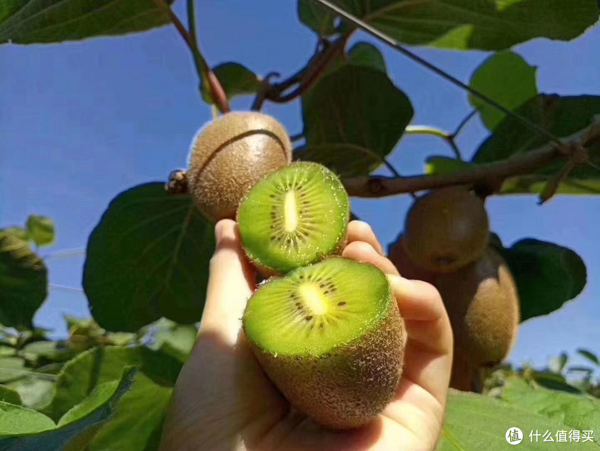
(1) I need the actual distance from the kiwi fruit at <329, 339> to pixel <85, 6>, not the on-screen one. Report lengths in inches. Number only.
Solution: 7.4
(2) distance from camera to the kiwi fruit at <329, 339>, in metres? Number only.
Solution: 0.266
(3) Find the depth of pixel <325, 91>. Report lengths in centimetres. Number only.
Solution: 39.5
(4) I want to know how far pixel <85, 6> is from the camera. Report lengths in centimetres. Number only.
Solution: 35.9
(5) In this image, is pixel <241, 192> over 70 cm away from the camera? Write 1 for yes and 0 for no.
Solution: 0
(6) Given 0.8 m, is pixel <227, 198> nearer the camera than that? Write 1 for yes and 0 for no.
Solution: 1
